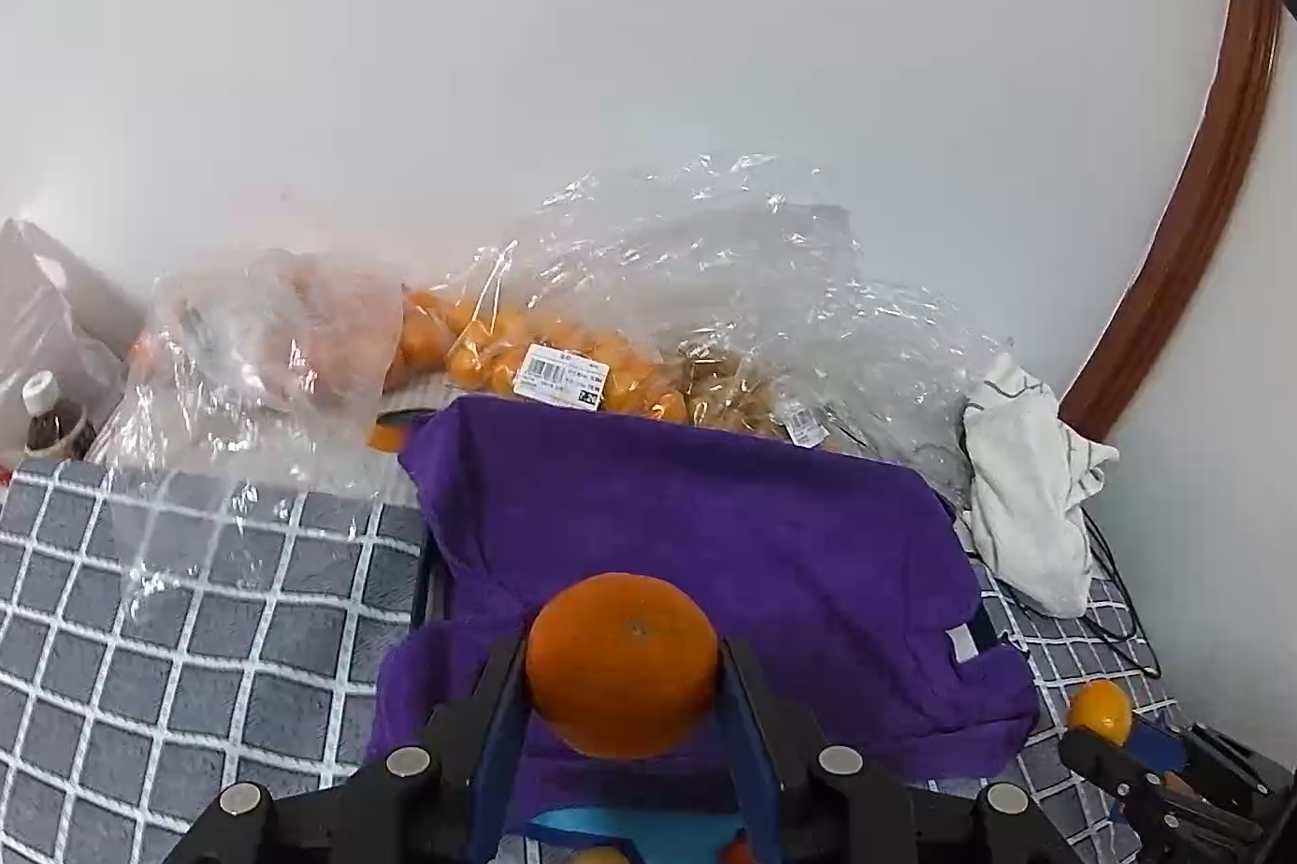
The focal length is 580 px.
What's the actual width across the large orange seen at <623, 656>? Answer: about 3.7 centimeters
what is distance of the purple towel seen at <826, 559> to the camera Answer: about 34.5 centimeters
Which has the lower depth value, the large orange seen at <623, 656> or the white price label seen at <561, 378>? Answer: the large orange
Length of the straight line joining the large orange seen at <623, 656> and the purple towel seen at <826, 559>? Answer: about 27.3 centimeters
